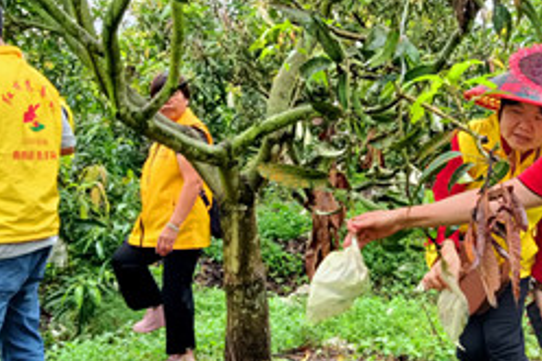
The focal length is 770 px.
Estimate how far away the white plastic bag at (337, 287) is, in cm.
188.5
